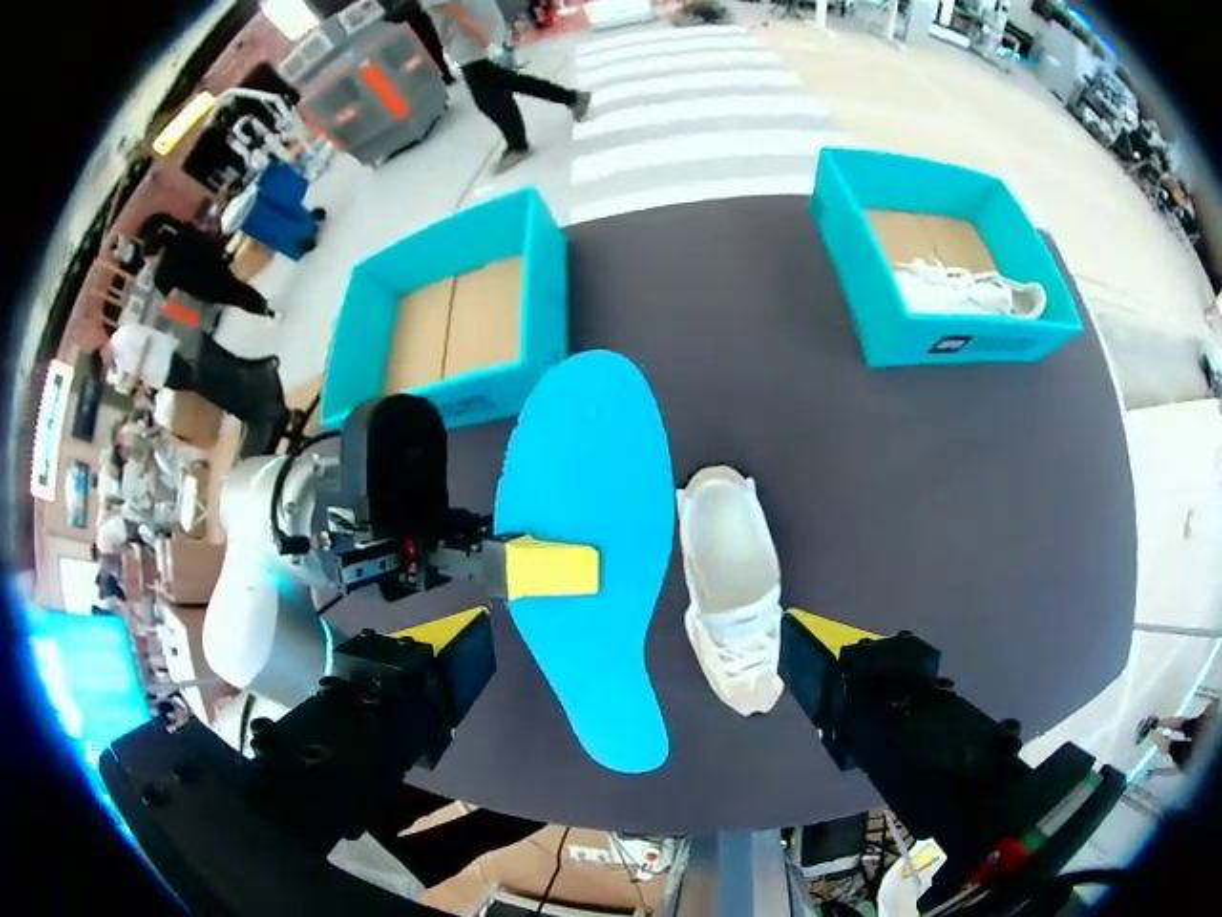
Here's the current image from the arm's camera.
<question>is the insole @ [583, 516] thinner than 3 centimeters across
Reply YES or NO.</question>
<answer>NO</answer>
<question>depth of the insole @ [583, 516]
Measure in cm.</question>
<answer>17.8 centimeters</answer>
